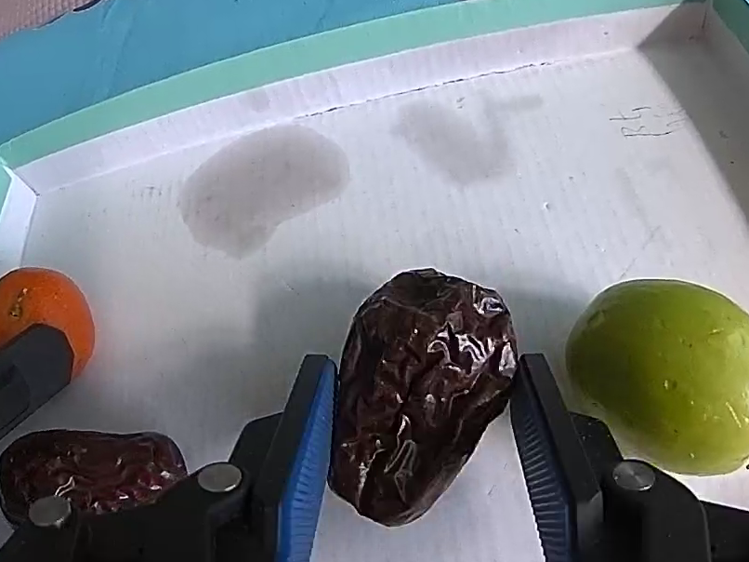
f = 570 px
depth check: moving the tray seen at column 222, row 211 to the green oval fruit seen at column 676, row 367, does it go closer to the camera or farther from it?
closer
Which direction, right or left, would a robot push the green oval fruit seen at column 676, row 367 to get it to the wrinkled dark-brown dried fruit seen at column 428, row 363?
left
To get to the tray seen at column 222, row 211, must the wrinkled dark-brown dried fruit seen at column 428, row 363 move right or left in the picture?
left
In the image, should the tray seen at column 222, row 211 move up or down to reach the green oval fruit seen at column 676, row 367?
down
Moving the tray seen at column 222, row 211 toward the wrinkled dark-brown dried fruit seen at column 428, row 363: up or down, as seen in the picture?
down
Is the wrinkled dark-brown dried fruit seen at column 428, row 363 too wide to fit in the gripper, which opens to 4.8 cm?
no
